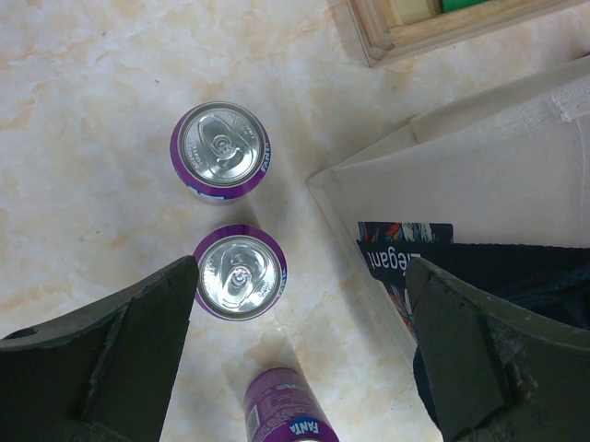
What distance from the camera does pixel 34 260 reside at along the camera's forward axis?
302mm

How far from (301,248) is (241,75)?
0.571ft

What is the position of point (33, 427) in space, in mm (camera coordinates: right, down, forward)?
(-48, 37, 64)

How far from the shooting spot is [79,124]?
0.308 meters

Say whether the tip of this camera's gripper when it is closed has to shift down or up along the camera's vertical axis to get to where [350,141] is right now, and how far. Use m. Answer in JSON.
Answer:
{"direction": "up", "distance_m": 0.100}

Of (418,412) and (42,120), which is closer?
(42,120)

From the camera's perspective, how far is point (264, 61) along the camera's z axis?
342 millimetres

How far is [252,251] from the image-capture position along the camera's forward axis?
8.92 inches

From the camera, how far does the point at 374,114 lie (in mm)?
366

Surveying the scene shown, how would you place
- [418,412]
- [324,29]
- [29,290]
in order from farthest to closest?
[418,412] > [324,29] > [29,290]

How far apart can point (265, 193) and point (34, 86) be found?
0.216 meters

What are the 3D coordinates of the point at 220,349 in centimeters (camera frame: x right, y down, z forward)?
(-7.4, 12.0, 33.5)

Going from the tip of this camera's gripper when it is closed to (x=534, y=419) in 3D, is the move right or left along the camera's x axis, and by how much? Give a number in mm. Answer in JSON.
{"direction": "right", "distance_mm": 45}

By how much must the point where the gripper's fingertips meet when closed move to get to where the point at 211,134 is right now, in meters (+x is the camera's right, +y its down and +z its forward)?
(-0.055, -0.073, 0.073)

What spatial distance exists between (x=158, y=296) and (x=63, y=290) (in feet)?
0.837

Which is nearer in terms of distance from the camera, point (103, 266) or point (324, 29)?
point (103, 266)

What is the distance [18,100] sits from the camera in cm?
29.8

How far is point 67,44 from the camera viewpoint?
1.004 ft

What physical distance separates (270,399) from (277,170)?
0.199m

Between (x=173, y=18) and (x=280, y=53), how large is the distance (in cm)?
10.1

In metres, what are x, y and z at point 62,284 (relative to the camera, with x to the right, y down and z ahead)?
(-0.204, 0.055, 0.306)

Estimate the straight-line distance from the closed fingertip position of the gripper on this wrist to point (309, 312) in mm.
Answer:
216

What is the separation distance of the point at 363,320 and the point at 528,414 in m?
0.303

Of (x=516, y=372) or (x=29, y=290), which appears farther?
(x=29, y=290)

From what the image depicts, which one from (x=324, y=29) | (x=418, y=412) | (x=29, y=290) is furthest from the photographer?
(x=418, y=412)

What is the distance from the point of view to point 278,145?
0.345 metres

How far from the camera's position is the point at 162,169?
0.323m
